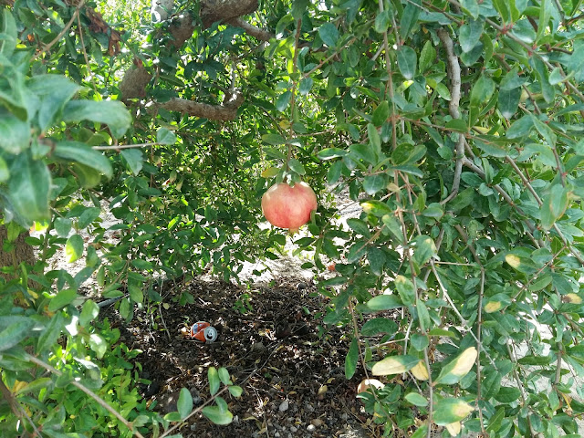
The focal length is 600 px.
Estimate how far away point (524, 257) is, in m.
0.72
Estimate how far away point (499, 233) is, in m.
0.84
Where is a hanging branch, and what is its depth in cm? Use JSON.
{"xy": [453, 104], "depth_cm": 78.0}
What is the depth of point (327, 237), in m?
0.97
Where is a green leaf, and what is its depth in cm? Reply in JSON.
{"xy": [99, 114], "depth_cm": 46.2}
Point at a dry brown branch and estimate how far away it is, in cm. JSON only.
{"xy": [207, 108], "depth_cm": 142.4}
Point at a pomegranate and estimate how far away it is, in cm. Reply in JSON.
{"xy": [288, 204], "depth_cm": 91.6}
